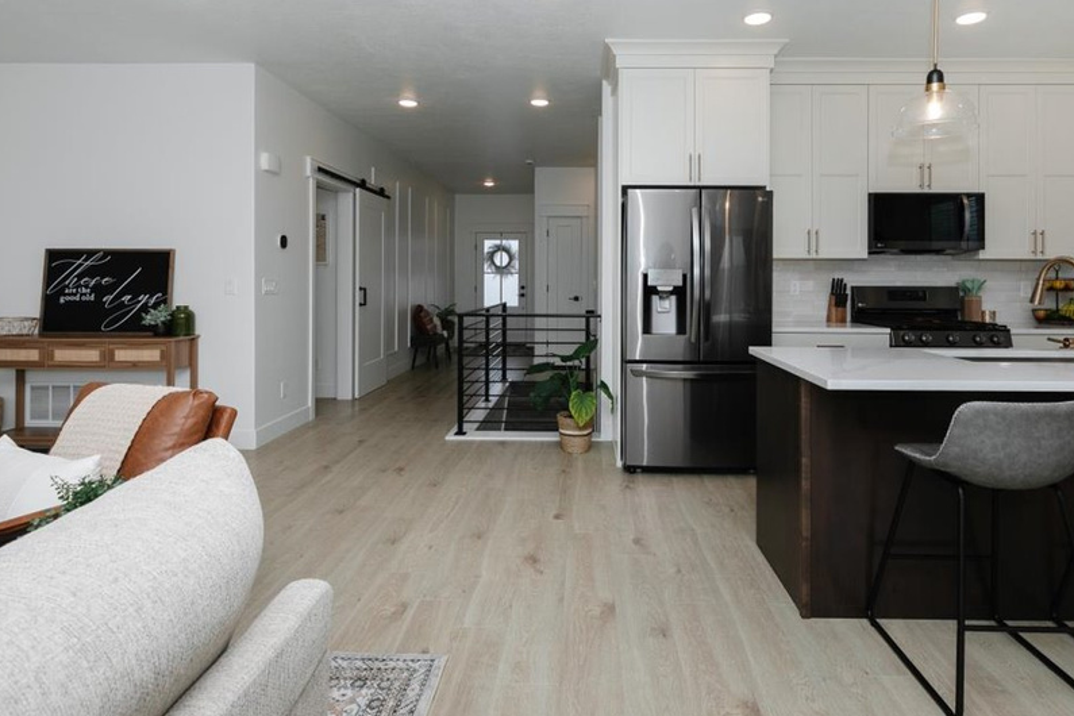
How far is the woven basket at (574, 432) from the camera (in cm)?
480.1
